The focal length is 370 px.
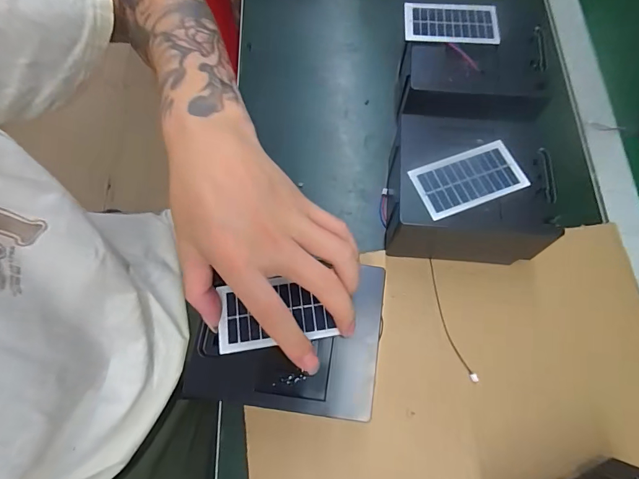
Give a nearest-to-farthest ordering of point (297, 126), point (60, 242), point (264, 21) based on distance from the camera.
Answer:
point (60, 242)
point (297, 126)
point (264, 21)

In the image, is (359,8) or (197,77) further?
(359,8)

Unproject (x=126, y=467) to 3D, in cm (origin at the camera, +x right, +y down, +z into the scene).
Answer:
(-23.7, 28.3, 45.7)

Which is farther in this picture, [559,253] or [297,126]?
[297,126]

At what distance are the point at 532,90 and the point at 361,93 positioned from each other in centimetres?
18.2

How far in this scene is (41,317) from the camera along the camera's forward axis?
0.341 metres

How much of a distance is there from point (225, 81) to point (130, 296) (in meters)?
0.275

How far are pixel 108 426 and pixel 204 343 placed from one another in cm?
28.4

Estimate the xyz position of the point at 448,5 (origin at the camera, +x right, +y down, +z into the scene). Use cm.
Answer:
(13.4, -24.0, 37.9)

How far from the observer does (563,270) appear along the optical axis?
364 mm

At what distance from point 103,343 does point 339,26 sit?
476 mm

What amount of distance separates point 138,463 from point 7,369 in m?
0.230

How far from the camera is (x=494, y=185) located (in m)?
0.311

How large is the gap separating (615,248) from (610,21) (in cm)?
58.5

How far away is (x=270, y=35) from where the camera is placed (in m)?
0.473

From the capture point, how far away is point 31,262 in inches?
13.19

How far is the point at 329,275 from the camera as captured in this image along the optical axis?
9.48 inches

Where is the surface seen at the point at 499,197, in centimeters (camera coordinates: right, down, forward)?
(15.6, -3.6, 31.0)

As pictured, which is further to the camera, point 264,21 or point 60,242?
point 264,21

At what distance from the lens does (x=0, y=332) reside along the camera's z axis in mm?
301

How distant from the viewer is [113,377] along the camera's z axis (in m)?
0.445

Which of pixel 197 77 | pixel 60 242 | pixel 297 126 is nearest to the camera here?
pixel 197 77

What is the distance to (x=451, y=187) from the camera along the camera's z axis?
0.312 meters
